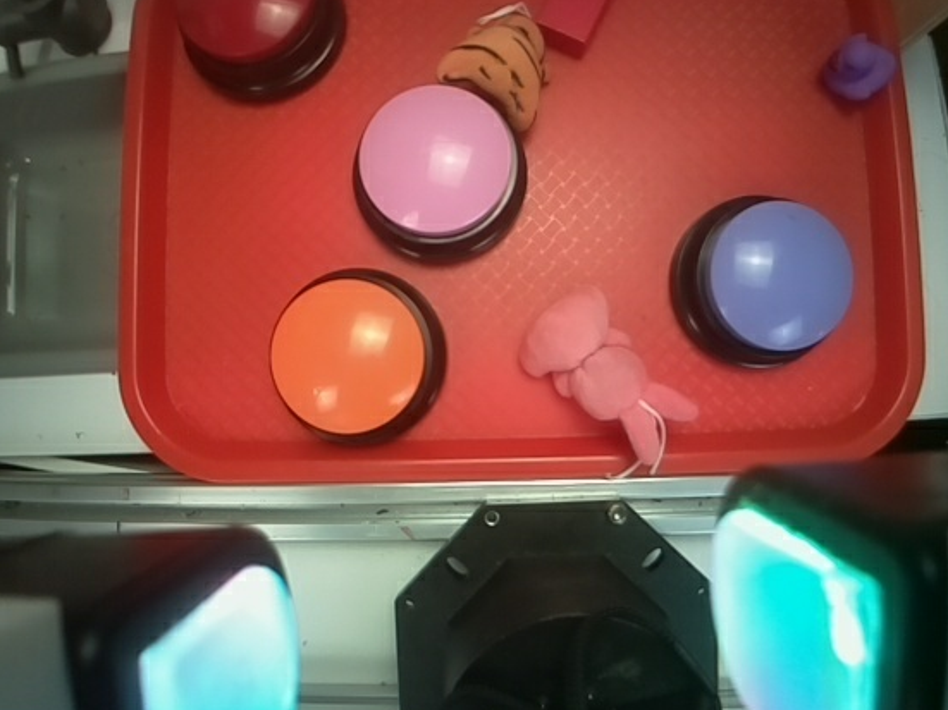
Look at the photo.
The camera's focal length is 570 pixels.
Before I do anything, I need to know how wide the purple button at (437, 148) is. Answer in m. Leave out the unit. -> 0.073
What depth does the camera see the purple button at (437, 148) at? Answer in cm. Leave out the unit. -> 25.9
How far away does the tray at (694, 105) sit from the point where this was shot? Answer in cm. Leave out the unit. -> 29.9
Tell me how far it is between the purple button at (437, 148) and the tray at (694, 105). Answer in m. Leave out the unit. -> 0.143
